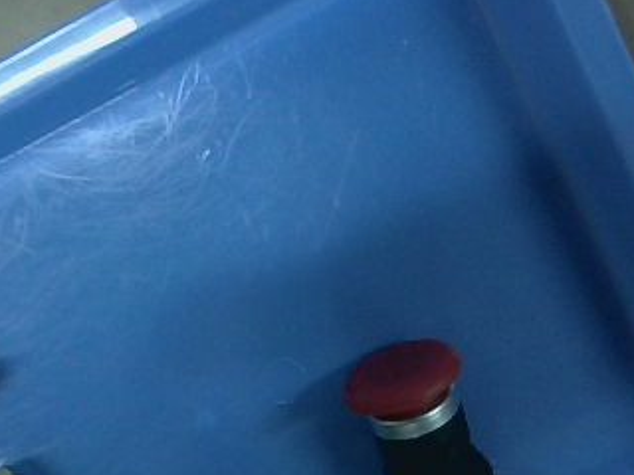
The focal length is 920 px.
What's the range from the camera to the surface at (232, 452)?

Looks like 31.1 centimetres.

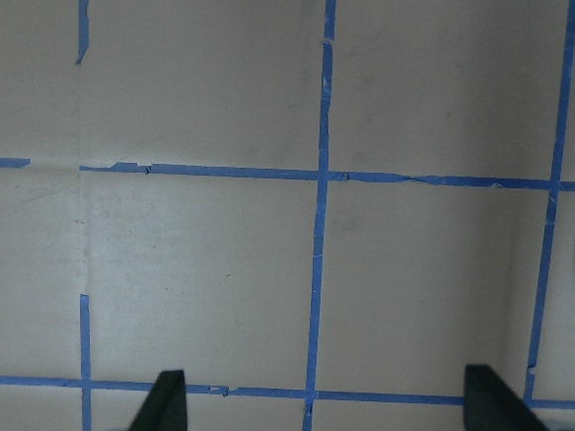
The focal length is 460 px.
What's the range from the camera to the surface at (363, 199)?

Looks like 47.3 centimetres.

